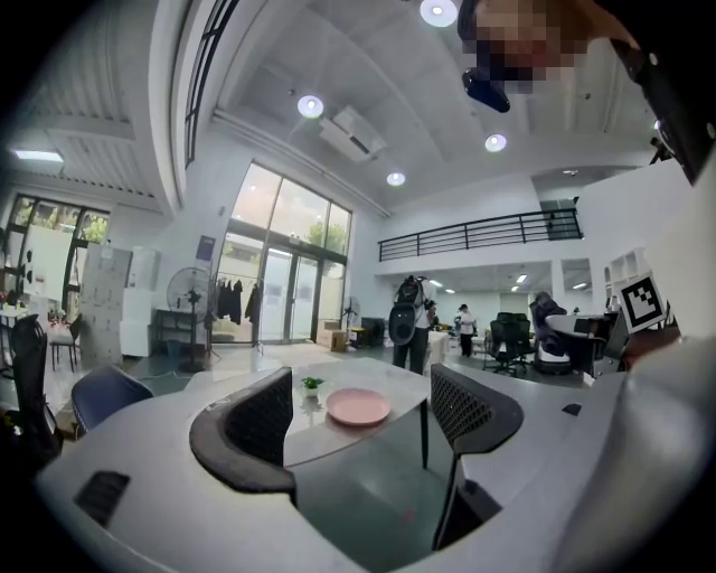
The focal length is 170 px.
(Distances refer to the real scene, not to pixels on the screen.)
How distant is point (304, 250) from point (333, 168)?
279.3 centimetres

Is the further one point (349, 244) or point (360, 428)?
point (349, 244)

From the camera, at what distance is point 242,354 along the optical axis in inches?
108.53

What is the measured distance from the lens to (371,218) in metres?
6.183

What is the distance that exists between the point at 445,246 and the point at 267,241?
15.796 feet

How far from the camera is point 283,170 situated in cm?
379.0

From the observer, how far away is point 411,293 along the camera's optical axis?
2.020 m

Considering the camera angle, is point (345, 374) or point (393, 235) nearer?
point (345, 374)

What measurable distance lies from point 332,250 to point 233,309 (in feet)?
10.636

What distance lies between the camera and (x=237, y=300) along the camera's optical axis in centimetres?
282.4

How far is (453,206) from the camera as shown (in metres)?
4.624

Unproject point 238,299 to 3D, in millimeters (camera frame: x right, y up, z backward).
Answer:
(-2446, -283, -2843)

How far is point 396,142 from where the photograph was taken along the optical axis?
4135 mm

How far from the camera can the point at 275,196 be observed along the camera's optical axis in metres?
3.766

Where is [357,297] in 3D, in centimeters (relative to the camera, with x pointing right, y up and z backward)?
(-24.0, -39.9, -545.4)

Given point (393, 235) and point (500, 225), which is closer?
point (500, 225)

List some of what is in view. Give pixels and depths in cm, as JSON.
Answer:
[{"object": "plate", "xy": [359, 406], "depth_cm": 57.9}, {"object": "person", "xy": [407, 320], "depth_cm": 183.8}]

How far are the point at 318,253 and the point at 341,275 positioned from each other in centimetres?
107.7
